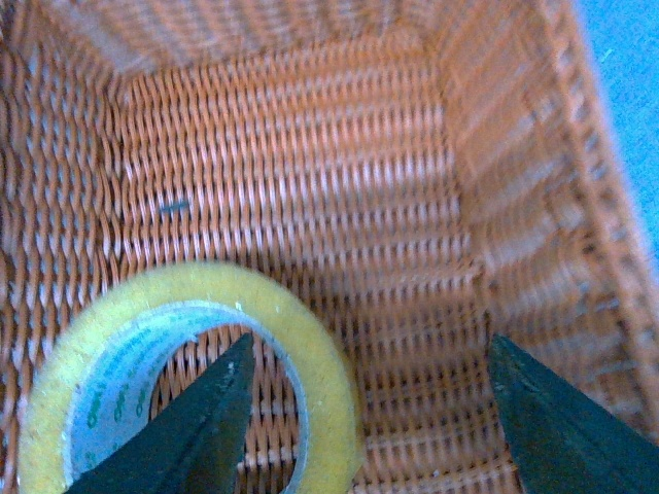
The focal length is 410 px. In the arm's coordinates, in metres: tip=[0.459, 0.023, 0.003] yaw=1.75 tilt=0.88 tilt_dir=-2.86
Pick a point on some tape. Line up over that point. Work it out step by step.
Tape: at (309, 371)
Spot straight below the gripper: (371, 368)
Gap right in the image ≈ -0.017 m
Gap up in the image ≈ -0.005 m
Image right, in the arm's axes = (cos(yaw), sin(yaw)) = (cos(1.75), sin(1.75)) = (-0.178, 0.984)
Image up, in the arm's axes = (-sin(yaw), cos(yaw)) = (-0.984, -0.178)
Move = gap right * image right + gap up * image up = -0.017 * (-0.178, 0.984) + (-0.005) * (-0.984, -0.178) = (0.008, -0.016) m
Target = tip + move = (0.459, 0.023) + (0.008, -0.016) = (0.467, 0.007) m
Distance to move = sqrt(0.008^2 + (-0.016)^2) = 0.018 m
Already lined up (within 0.02 m)? 0.018 < 0.02, so yes
